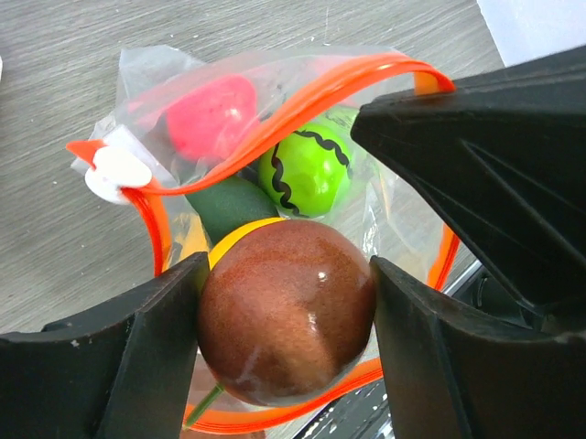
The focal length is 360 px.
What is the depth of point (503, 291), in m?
0.414
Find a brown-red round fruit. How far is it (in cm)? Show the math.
Pixel: (286, 301)
Edge pixels: (278, 405), (294, 219)
Apparent size = √((294 - 278)² + (405 - 219)²) = 187 px
Real size ≈ 5.9 cm
Distance = focal length × real size / apparent size = 360 × 5.9 / 187 = 11.4 cm
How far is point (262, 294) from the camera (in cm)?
10.4
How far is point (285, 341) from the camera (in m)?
0.101
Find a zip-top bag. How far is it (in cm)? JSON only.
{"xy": [156, 69], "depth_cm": 31.3}
